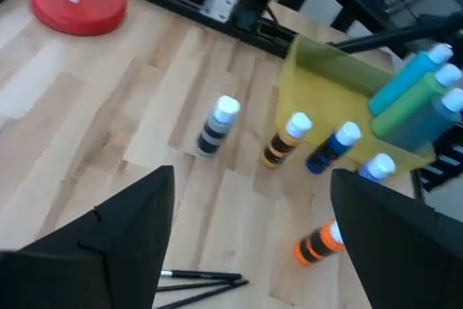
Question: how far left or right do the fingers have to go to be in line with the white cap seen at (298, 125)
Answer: About 8.4 cm to the right, I think.

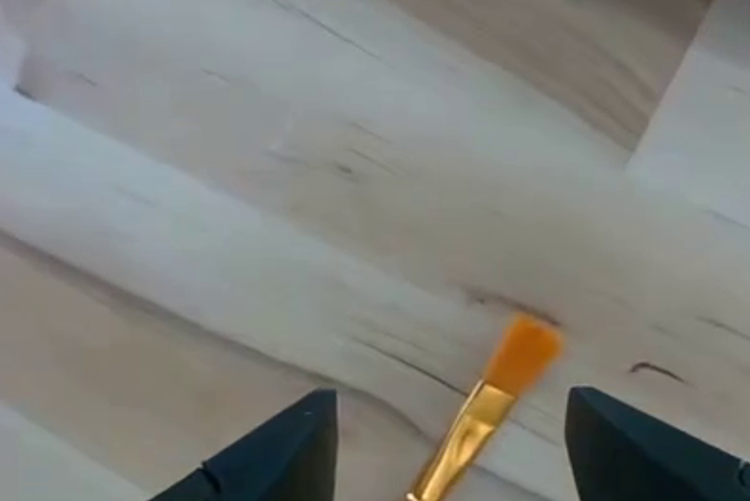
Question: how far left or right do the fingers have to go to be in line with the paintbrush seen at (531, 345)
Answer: About 1.8 cm to the right, I think.

